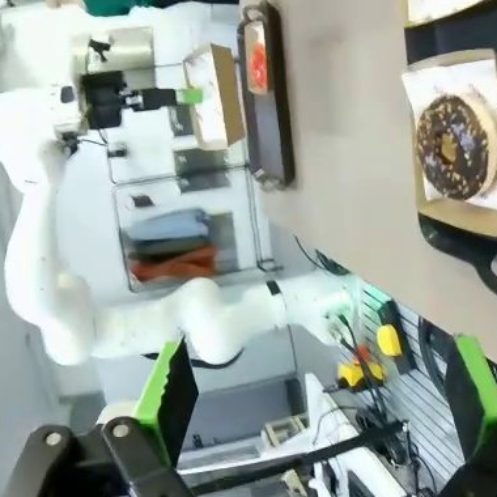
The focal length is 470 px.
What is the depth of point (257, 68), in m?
0.938
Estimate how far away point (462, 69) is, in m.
0.359
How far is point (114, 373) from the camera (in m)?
4.312
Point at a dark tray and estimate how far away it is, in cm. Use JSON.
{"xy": [268, 109], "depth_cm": 98.8}
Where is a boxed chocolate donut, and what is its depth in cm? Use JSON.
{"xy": [462, 94], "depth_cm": 36.3}
